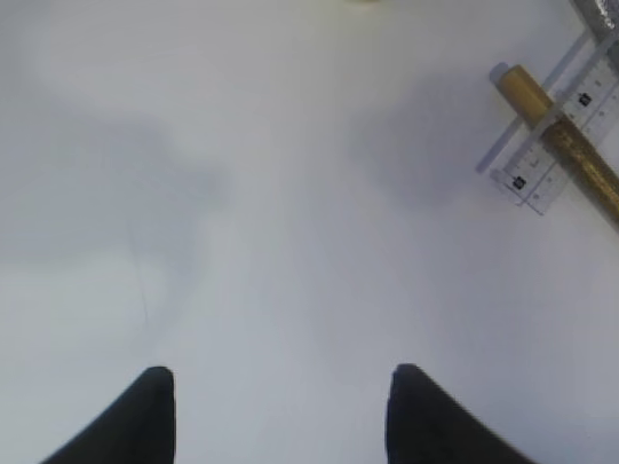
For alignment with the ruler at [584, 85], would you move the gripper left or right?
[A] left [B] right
B
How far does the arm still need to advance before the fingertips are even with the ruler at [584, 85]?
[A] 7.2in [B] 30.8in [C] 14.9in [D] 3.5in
A
